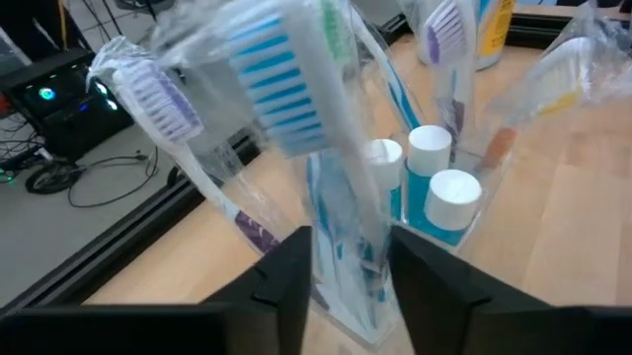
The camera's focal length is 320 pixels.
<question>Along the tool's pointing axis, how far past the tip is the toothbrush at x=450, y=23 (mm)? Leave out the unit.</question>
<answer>23</answer>
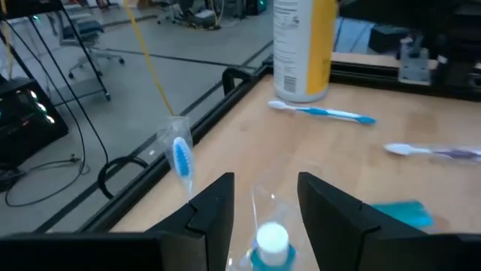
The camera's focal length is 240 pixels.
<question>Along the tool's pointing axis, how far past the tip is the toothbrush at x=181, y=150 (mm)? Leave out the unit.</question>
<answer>62</answer>
